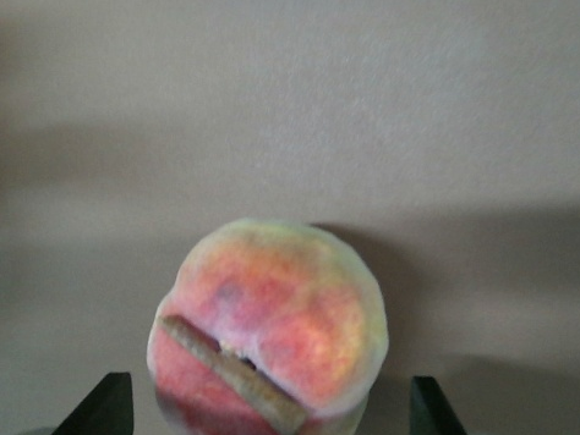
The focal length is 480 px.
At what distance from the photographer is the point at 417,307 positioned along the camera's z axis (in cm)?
17.6

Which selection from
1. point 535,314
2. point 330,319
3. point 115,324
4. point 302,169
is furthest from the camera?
point 115,324

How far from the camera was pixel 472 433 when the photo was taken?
0.17 m

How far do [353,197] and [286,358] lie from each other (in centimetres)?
7.1

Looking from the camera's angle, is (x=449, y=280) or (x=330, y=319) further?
(x=449, y=280)

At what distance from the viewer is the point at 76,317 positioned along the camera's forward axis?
0.795 ft

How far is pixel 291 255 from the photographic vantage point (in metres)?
0.14

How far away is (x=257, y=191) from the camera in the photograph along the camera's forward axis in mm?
196

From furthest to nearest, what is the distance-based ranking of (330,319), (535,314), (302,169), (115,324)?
(115,324) > (302,169) > (535,314) > (330,319)

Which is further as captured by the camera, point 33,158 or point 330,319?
point 33,158

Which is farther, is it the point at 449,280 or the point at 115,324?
the point at 115,324

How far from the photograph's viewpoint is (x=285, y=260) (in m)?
0.14

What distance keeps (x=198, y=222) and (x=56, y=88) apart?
0.10 metres

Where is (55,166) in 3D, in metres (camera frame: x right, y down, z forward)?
(-0.116, -0.025, 0.237)

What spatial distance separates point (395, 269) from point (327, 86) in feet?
0.24

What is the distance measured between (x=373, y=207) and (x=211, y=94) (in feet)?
0.27

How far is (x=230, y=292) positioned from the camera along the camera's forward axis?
13.8 centimetres

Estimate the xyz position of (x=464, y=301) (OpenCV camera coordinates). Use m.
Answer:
(0.063, 0.030, 0.170)

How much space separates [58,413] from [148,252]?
4.38 inches

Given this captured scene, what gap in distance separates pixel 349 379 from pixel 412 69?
10.9 centimetres

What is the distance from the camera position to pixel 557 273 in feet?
0.52

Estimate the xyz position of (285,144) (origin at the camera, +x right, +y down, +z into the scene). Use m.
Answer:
(-0.002, -0.029, 0.190)

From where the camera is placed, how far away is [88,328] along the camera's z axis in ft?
0.79
